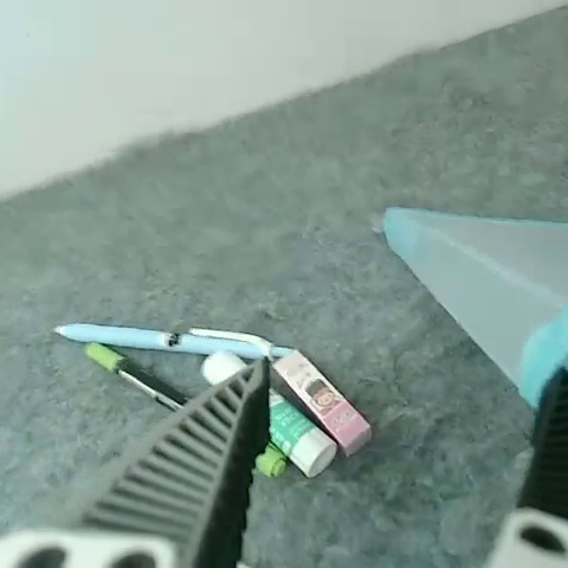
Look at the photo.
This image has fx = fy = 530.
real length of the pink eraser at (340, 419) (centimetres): 6
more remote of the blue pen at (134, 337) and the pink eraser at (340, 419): blue pen
